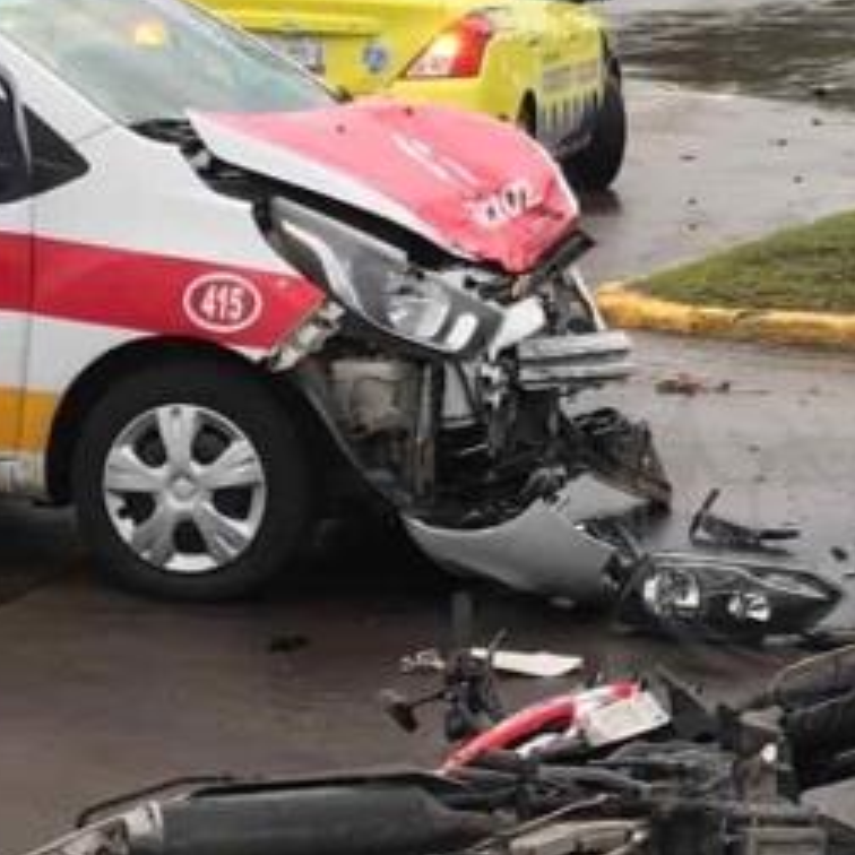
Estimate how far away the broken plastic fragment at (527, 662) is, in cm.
567.6
